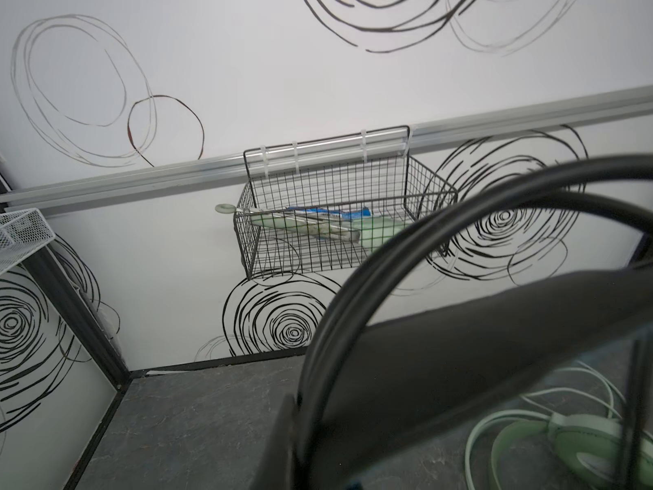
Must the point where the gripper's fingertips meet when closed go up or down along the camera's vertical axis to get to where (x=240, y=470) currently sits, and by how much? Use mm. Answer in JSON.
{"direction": "down", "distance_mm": 299}

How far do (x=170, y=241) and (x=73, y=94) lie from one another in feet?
0.842

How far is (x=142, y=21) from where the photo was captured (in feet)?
1.182

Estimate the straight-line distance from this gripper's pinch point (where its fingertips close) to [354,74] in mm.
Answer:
442

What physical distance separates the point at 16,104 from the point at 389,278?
0.618 metres

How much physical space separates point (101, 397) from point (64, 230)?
36.1 cm

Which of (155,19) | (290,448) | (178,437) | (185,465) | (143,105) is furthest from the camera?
(178,437)

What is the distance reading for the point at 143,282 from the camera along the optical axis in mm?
560

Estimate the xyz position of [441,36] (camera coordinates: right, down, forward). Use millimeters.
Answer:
(164, -282, 413)

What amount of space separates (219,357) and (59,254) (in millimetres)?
394

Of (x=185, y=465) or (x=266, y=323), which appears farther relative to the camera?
(x=266, y=323)

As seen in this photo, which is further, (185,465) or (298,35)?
(185,465)

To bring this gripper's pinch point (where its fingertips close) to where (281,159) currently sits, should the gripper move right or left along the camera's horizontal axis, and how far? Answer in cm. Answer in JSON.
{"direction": "left", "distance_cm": 6.5}

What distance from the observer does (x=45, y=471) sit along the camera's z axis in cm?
44.3

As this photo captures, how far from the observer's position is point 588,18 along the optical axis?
0.425 metres

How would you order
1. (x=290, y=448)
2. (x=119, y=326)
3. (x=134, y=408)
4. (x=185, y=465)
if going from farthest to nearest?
1. (x=119, y=326)
2. (x=134, y=408)
3. (x=185, y=465)
4. (x=290, y=448)

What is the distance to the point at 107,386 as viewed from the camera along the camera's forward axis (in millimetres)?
600

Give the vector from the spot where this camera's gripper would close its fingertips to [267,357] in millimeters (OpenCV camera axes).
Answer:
(-137, 202, 553)

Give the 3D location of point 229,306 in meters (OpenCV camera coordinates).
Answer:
(-0.225, 0.134, 0.611)

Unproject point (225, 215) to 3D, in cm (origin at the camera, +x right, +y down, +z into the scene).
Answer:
(-19.5, -5.1, 51.1)

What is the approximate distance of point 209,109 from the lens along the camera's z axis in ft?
1.381

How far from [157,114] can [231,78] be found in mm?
131

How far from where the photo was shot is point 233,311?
0.616 metres

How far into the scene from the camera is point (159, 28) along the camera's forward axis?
367 millimetres

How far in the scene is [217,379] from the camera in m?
0.585

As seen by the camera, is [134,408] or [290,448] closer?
[290,448]

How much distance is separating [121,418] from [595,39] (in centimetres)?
102.8
